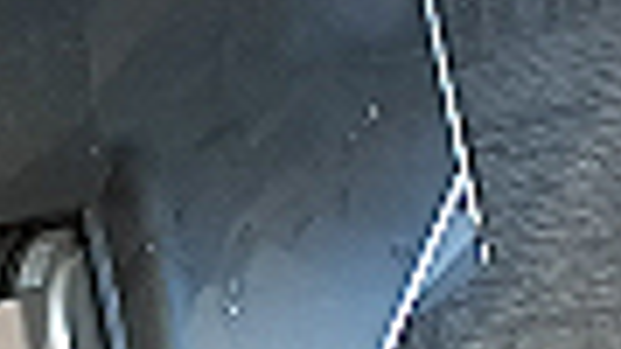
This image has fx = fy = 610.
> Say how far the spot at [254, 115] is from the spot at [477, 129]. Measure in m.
About 0.350m
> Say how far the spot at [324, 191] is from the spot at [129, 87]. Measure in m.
About 0.155m
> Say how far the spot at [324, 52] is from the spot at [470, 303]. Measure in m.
About 0.401m
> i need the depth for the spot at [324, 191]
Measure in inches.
About 15.9in
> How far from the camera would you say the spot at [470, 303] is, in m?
About 0.704m
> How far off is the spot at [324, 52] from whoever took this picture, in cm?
About 41.1cm
